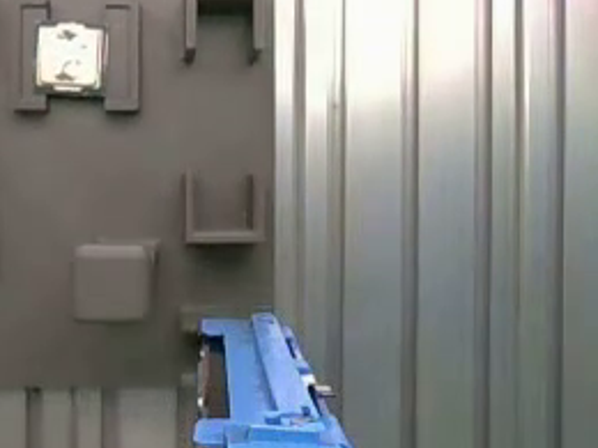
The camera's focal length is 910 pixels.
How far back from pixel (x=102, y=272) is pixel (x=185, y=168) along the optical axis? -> Roughly 13.8 centimeters farther from the camera.
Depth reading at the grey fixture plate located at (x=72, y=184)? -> 46.2 centimeters from the camera.
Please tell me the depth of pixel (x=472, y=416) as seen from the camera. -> That's 50.1 centimeters.
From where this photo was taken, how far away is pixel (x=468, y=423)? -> Approximately 50.1 centimeters.
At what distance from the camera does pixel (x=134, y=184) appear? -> The camera is 46.6 centimeters from pixel (x=134, y=184).
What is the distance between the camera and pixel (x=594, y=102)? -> Pixel (x=594, y=102) sits about 50.2 centimeters away.
